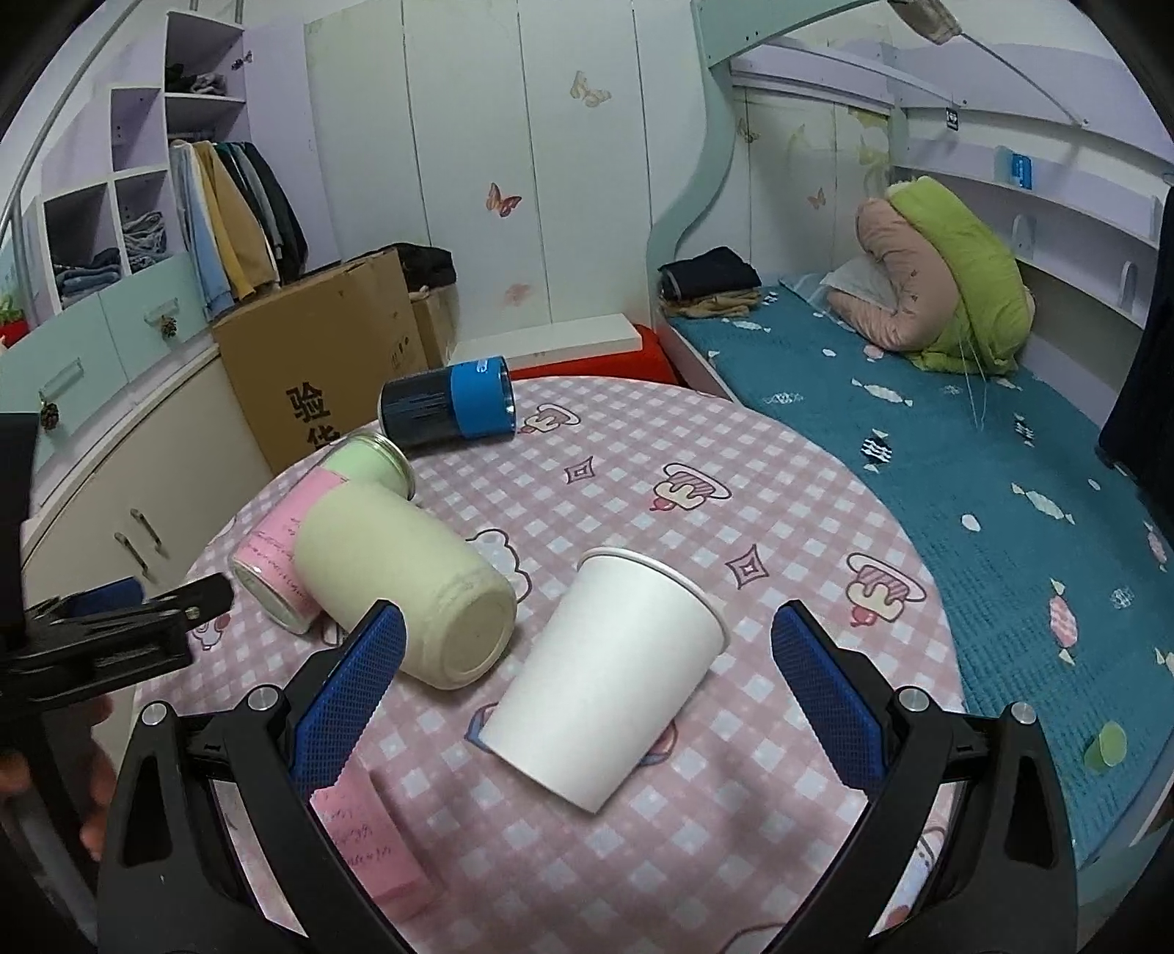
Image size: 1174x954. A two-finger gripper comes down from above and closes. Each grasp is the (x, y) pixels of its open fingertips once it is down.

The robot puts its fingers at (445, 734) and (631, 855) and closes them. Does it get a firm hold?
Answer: No

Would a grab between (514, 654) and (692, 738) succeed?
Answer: Yes

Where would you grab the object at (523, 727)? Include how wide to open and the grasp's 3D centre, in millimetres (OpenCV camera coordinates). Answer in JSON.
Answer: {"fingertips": [[517, 652], [691, 733]], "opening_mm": 77, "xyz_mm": [5, 81, 158]}

